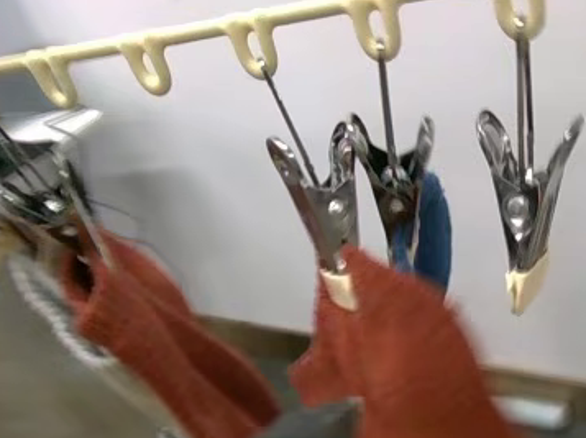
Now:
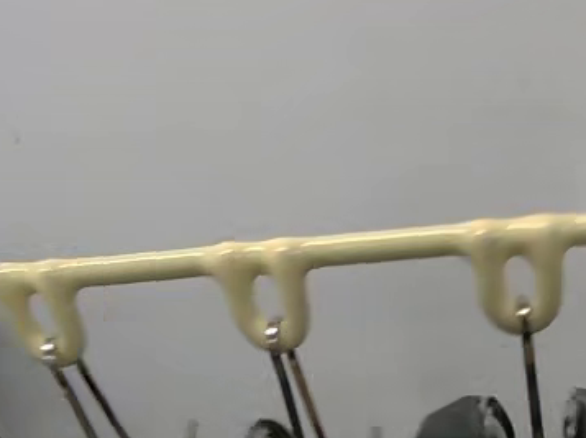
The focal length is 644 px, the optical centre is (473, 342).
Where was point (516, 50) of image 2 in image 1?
out of view
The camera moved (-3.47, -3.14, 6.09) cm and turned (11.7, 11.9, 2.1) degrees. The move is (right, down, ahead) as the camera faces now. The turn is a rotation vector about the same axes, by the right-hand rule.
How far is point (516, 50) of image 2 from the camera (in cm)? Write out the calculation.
Match in image 1: out of view, so can't triangulate
Estimated depth ≈ 72.2 cm
